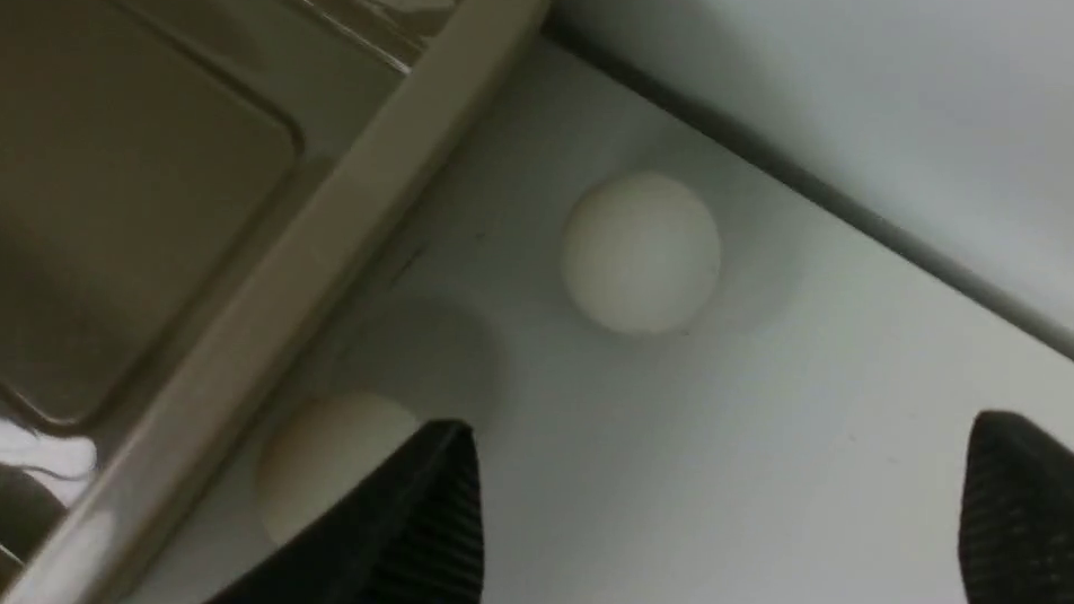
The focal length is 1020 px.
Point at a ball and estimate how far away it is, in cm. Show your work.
Position in the image: (640, 251)
Opposite edges: (641, 171), (641, 335)
Size in the image = 335 - 171 = 164 px
Physical size ≈ 3.9 cm
Distance from the camera = focal length × physical size / size in the image = 1020 × 3.9 / 164 = 24.3 cm
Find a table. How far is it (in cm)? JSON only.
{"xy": [877, 360], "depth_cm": 26.8}
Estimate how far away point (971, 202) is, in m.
0.24
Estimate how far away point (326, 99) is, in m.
0.29
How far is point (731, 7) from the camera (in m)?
0.22
